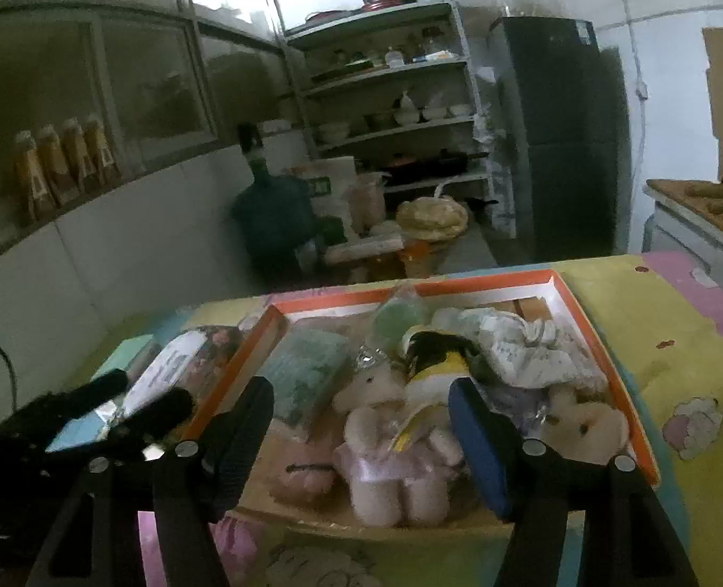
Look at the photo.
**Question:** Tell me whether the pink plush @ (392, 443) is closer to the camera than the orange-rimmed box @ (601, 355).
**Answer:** Yes

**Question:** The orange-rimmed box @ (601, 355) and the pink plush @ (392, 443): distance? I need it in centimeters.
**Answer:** 15.5 cm

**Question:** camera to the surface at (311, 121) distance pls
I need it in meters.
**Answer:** 1.740 m

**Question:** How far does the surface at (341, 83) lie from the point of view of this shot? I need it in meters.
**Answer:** 1.567 m

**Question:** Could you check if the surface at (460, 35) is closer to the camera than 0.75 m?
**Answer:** No

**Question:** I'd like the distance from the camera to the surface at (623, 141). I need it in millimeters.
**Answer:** 1292 mm

